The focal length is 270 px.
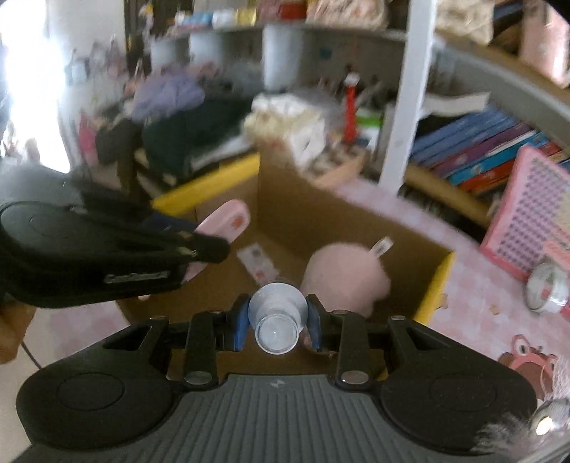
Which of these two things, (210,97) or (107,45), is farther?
(107,45)

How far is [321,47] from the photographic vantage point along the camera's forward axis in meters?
0.69

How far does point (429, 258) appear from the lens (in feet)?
0.69

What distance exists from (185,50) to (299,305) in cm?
141.2

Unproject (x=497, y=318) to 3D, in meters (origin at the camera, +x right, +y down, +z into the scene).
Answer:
(0.316, 0.116, 0.269)

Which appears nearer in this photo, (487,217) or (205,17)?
(487,217)

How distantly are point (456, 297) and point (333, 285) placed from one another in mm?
217

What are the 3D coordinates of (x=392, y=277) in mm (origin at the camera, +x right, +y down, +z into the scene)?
(116, 41, 248)

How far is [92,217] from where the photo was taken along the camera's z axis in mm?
97

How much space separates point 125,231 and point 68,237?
0.089 feet

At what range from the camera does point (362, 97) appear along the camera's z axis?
53.1cm

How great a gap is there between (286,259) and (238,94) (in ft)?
1.25

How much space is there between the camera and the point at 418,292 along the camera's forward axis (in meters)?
0.23

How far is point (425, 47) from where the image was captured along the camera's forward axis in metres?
0.29

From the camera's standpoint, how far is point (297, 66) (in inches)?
27.31

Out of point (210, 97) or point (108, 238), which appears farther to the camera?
point (210, 97)

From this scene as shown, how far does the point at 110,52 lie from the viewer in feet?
4.96

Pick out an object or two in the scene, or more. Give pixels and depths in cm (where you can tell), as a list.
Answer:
- card (258,262): 31.6 cm
- box (303,214): 30.0 cm
- bench (470,303): 29.2 cm
- plush toy (346,278): 22.5 cm
- spray bottle (278,321): 11.4 cm
- tape roll (547,290)
